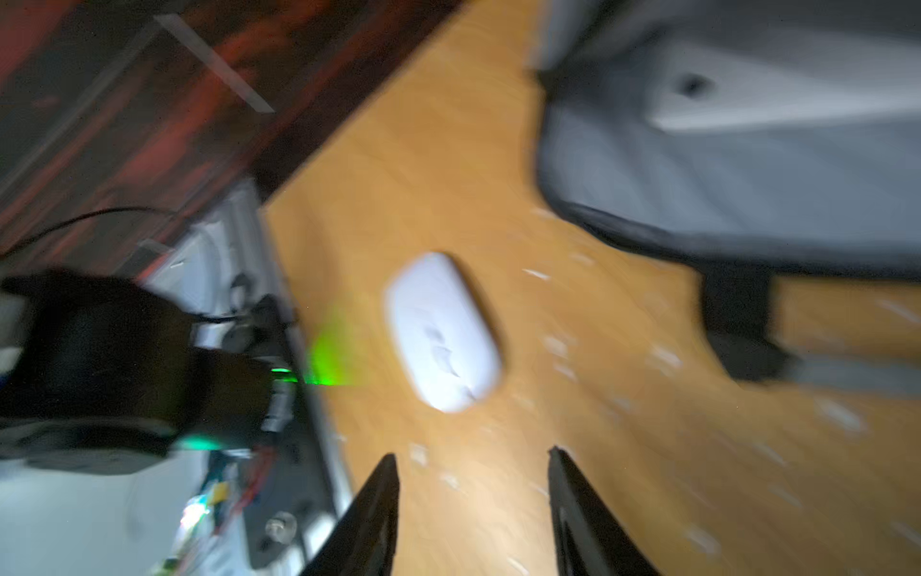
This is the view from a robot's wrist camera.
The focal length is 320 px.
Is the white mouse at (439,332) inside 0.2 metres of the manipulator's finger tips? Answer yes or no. yes
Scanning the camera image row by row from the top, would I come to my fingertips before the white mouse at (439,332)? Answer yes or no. no
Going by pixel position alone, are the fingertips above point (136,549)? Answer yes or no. yes
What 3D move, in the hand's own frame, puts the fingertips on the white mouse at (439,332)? left 0.014 metres, down 0.032 metres and forward 0.114 metres
